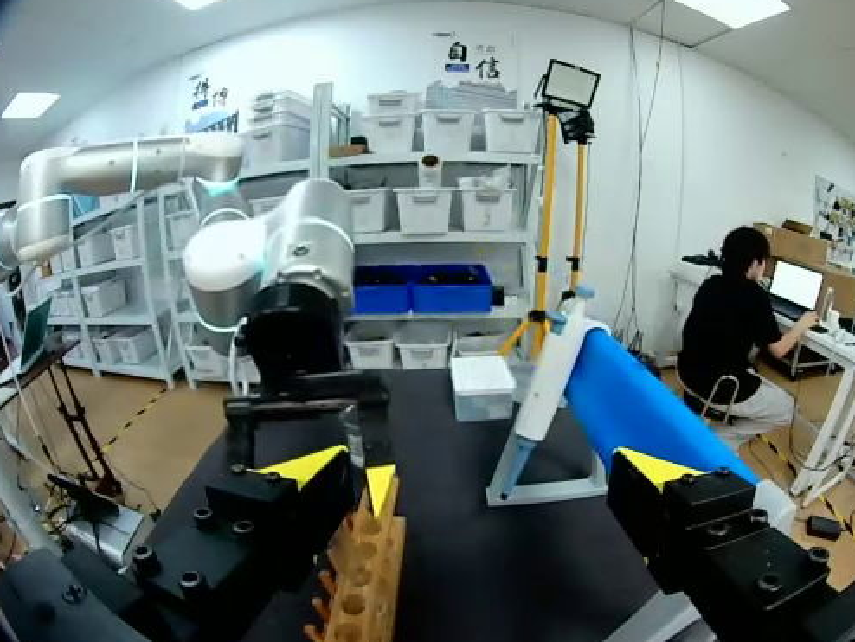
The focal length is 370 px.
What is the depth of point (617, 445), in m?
0.216
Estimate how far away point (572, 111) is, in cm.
155.9
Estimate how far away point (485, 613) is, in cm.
28.2
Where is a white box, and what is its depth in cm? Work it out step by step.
Pixel: (424, 206)
Endpoints: (398, 211), (449, 211)
Apparent span = 449 − 398 = 51 px
Real span ≈ 24.8 cm
Distance = focal length × real span ÷ apparent span = 370 × 24.8 ÷ 51 = 179.9 cm
